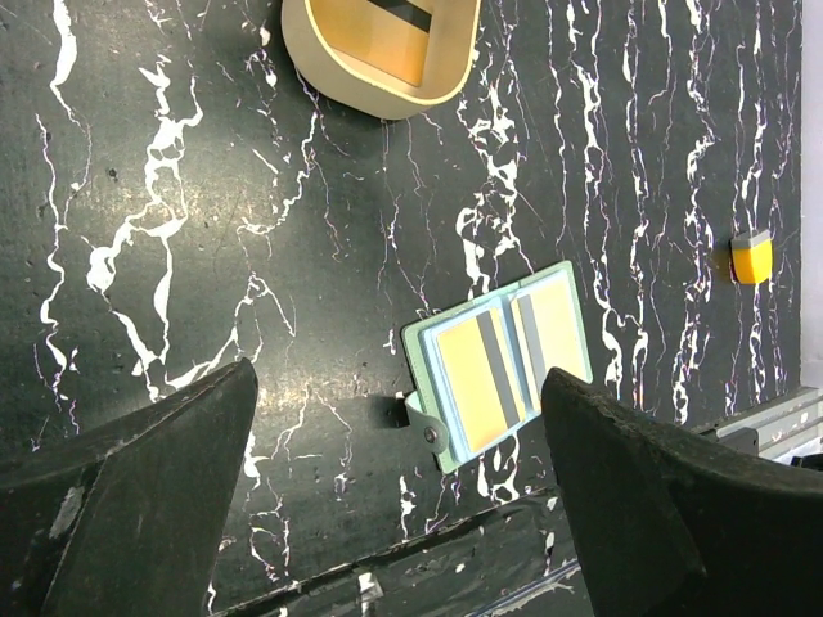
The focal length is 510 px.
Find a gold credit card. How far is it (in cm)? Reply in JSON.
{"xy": [472, 347], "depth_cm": 33.6}
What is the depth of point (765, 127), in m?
0.560
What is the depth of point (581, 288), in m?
0.406
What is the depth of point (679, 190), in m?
0.474
